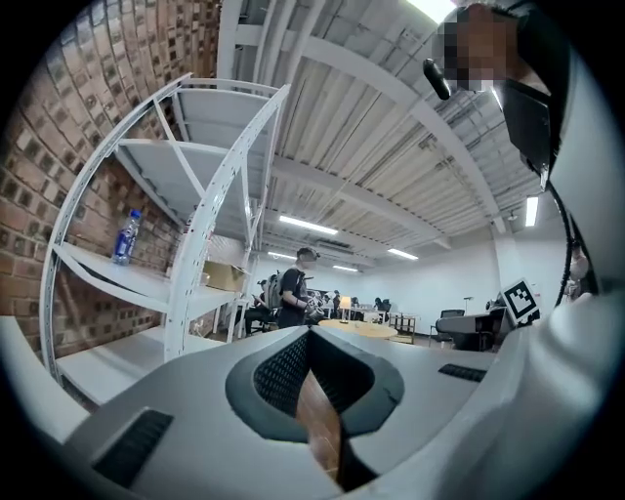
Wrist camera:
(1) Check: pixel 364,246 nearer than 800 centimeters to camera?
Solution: yes
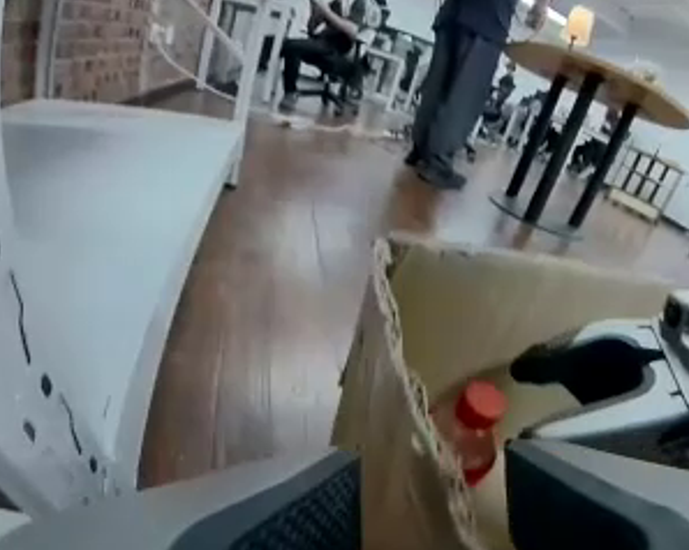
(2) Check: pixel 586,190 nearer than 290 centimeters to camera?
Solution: yes
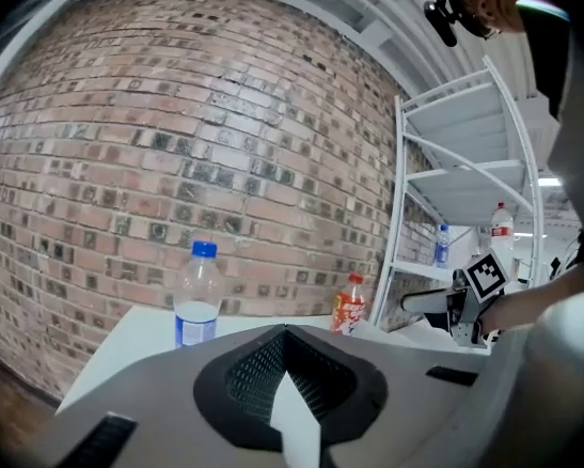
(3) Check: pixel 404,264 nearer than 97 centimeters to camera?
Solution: yes
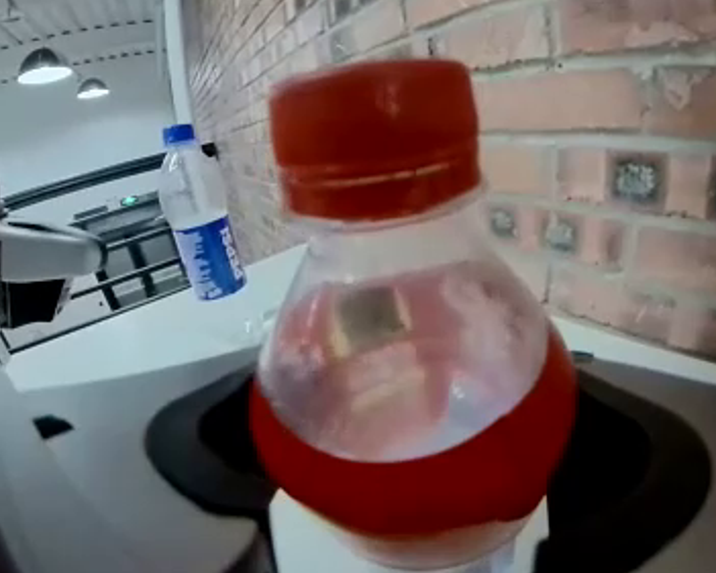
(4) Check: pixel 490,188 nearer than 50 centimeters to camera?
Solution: yes
